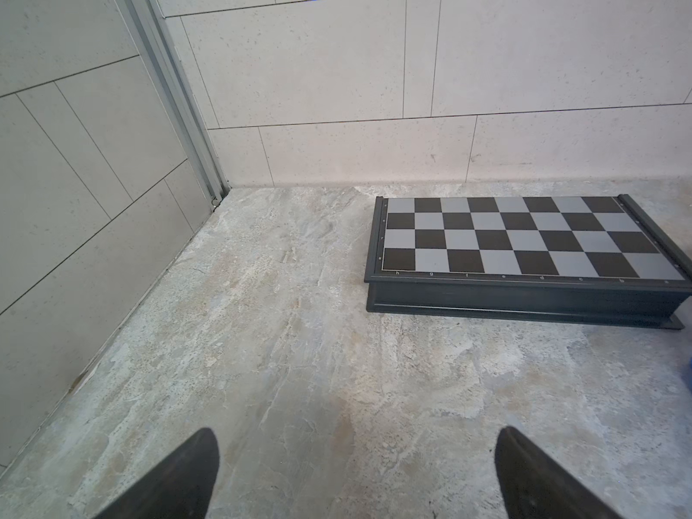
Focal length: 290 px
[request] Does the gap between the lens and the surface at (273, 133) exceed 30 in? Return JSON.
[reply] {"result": false}
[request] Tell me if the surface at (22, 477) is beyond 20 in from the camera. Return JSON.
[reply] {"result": false}
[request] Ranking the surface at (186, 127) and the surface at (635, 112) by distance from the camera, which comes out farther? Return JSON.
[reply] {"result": "surface at (186, 127)"}
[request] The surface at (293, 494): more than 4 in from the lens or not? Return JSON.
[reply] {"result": true}
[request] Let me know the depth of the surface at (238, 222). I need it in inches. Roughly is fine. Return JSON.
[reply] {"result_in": 15}
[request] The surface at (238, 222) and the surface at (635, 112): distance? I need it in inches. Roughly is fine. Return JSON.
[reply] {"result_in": 20}
